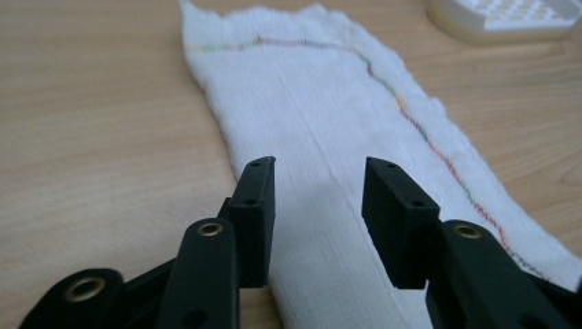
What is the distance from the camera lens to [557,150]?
0.201m

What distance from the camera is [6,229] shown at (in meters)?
0.112

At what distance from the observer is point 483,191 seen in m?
0.168

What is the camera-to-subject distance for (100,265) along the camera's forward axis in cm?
11.2

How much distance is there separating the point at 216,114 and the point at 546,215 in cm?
19.4

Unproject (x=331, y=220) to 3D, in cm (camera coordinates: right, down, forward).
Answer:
(1.9, 2.6, 14.0)

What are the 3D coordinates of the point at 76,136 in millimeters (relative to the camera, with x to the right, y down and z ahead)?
(-101, -13, 138)

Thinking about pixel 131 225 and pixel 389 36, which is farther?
pixel 389 36

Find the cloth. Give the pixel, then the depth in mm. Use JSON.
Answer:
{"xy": [330, 110], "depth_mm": 178}

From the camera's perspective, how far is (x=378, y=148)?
17.0cm

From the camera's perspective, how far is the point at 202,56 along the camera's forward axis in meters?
0.179

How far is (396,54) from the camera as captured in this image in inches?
8.75

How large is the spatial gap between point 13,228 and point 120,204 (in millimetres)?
36

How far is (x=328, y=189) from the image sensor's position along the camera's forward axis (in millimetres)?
148

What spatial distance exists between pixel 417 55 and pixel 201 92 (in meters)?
0.166

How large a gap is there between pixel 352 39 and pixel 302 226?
0.507ft

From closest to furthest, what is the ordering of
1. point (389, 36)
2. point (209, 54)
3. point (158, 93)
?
point (158, 93) → point (209, 54) → point (389, 36)
